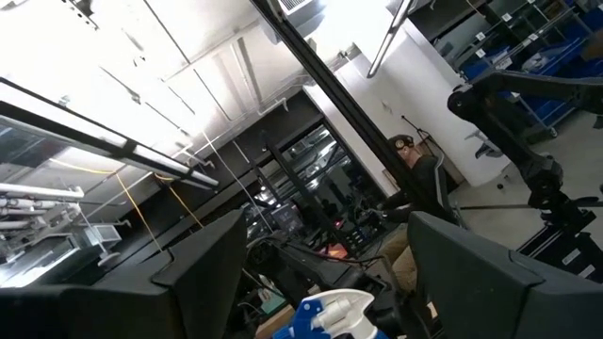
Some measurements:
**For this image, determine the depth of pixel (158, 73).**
Approximately 303.4 centimeters.

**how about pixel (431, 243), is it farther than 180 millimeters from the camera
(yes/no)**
No.

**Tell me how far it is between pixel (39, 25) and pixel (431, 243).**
279.7 centimeters

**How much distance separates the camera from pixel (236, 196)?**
Around 493.1 centimeters.

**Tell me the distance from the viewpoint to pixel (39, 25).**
Close to 200.1 centimeters.

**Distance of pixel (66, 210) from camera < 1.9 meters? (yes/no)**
No.

